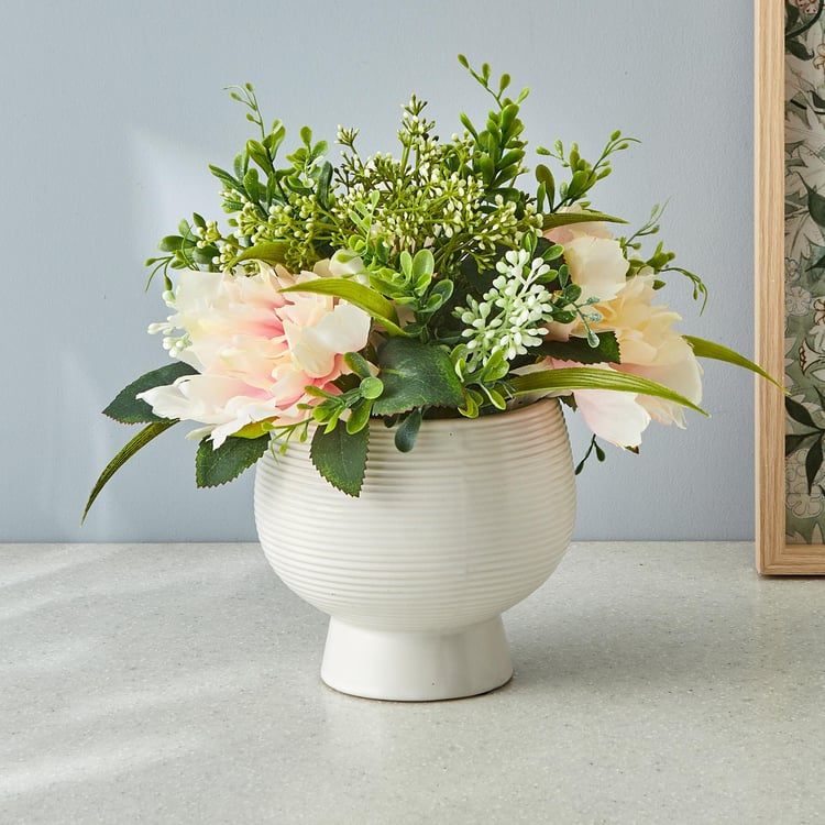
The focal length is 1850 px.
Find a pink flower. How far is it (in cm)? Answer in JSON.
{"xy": [253, 347], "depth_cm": 83.8}
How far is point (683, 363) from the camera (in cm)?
88.1
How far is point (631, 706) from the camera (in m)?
0.919
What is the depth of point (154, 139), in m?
1.195
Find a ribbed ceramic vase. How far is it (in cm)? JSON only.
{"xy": [422, 548], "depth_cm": 85.9}
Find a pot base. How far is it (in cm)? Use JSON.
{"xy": [416, 662], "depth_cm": 91.6}
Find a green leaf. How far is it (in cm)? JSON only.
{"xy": [596, 382], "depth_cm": 83.2}
